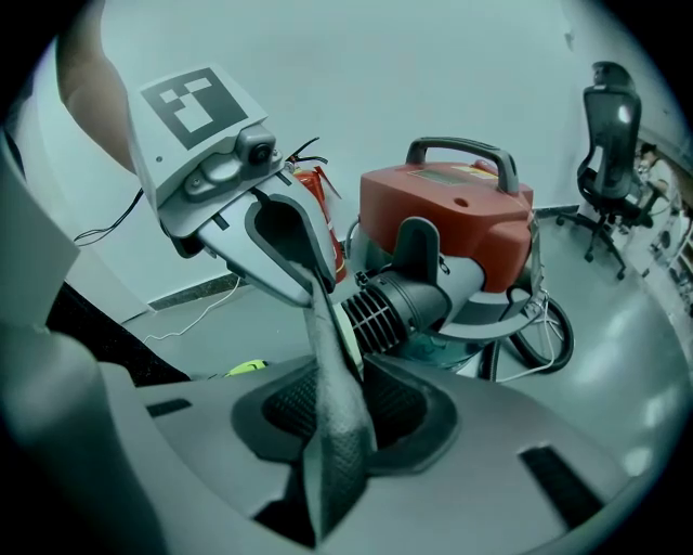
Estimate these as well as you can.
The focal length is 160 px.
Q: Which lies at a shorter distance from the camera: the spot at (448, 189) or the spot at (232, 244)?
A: the spot at (232, 244)
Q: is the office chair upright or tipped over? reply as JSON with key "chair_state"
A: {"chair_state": "upright"}
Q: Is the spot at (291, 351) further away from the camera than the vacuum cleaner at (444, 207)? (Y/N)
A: Y
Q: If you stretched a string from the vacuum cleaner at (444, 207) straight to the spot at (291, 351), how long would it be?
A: ~54.9 centimetres
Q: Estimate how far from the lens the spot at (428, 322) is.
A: ~11.4 centimetres
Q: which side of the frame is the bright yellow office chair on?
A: The office chair is on the right, but it's black, not yellow.
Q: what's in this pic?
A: Fisheye view over a gripper in a pale-walled room, with a red vacuum-like machine with a grey handle and black ribbed collar, a red fire extinguisher behind the gripper, and an office chair in the background.
